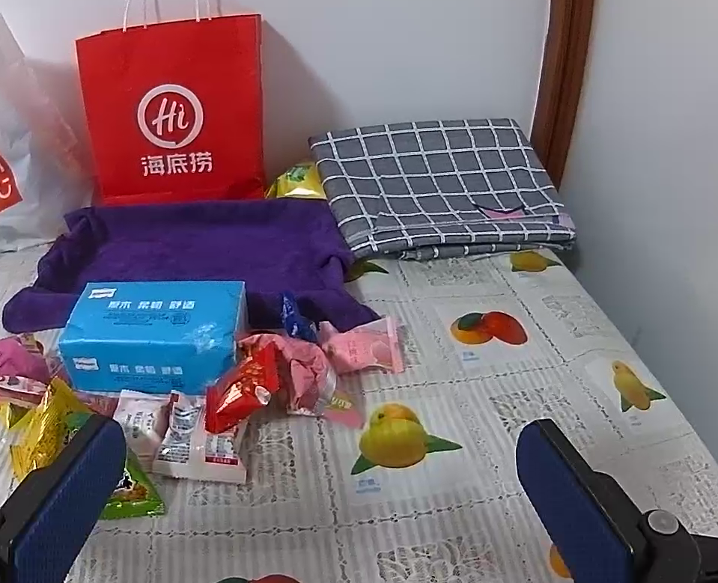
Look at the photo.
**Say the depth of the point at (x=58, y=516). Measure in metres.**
Depth: 0.066 m.

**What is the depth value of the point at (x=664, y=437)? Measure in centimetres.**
Its depth is about 34.1 cm.

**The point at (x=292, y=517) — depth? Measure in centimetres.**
Looks like 28.2 cm.

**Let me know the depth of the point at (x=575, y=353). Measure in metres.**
Estimated at 0.431 m.

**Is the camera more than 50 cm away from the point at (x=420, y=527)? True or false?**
false

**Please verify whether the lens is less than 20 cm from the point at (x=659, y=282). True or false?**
false

